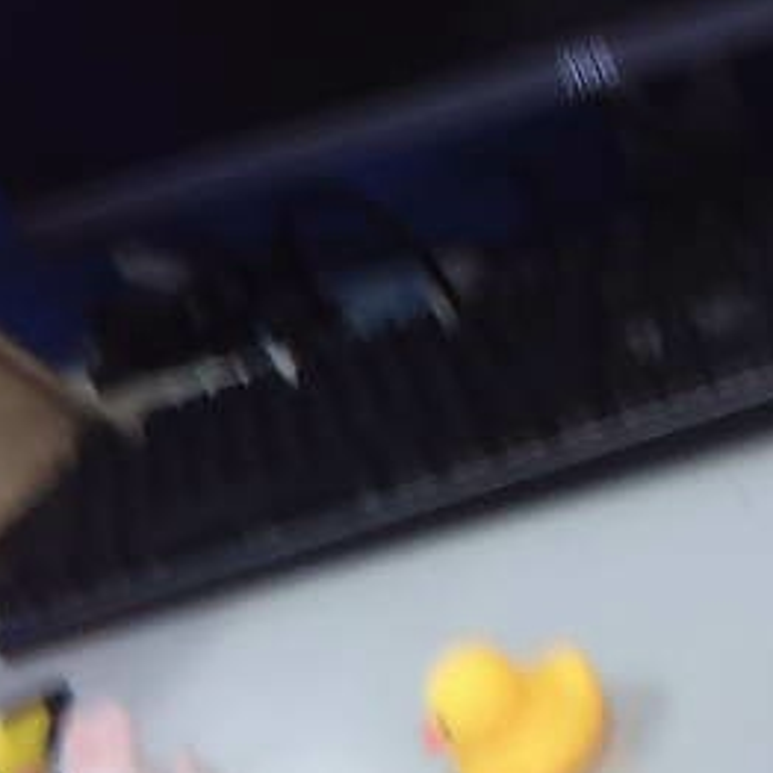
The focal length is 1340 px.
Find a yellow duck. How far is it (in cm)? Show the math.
Pixel: (517, 733)
Opposite edges: (426, 727), (606, 727)
Size in the image = 606 - 426 = 180 px
Real size: about 5.2 cm
Distance from the camera = focal length * real size / size in the image = 1340 * 5.2 / 180 = 38.7 cm
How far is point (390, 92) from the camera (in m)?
0.557
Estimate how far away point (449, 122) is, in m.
0.558
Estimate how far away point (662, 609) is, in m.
0.443
